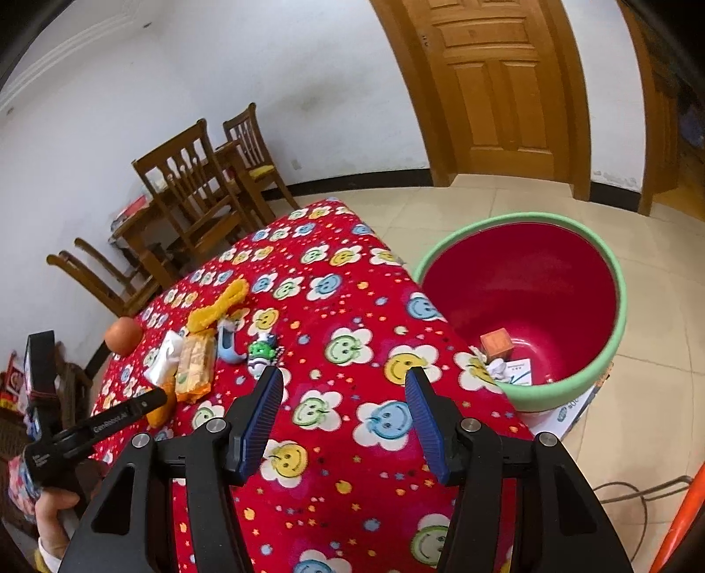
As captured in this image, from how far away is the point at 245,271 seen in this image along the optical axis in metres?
0.379

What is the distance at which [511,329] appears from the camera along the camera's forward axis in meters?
0.408

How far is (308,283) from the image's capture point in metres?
0.293

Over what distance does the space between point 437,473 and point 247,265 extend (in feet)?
1.269

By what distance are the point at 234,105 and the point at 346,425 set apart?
2.573m

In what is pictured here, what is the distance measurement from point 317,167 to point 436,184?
3.104ft

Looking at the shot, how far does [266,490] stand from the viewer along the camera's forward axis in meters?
0.147

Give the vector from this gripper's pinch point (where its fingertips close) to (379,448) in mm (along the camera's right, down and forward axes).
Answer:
(19, 52, 18)

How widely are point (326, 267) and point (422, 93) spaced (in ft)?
4.739

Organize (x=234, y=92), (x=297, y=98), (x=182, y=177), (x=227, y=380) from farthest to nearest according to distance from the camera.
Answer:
(x=234, y=92)
(x=297, y=98)
(x=182, y=177)
(x=227, y=380)

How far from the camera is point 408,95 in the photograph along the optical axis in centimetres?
116.7

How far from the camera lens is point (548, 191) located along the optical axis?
1.133 metres

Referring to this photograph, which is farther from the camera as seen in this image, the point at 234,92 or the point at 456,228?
the point at 234,92

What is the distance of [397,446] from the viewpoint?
14.4 centimetres

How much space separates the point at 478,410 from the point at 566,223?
0.259 m

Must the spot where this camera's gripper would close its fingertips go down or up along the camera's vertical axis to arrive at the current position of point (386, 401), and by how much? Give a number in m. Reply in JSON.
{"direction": "down", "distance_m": 0.029}

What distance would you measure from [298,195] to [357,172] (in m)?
0.689

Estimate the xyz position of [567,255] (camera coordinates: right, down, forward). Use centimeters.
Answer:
(27.6, -5.7, 25.5)

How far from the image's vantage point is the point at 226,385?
9.04 inches

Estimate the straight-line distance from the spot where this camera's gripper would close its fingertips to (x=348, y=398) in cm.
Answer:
6.0

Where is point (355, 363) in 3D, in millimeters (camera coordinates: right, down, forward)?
(7, 46, 200)

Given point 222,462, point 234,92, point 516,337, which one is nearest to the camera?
point 222,462

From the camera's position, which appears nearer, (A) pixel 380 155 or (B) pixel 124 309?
(B) pixel 124 309

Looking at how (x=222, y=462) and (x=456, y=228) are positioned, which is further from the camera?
(x=456, y=228)

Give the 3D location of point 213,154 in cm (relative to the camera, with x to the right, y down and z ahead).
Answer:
(-64.6, -71.5, 106.5)

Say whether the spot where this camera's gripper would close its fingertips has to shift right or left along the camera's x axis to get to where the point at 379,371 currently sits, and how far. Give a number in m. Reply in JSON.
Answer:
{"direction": "right", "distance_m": 0.022}

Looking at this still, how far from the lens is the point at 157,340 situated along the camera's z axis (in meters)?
0.352
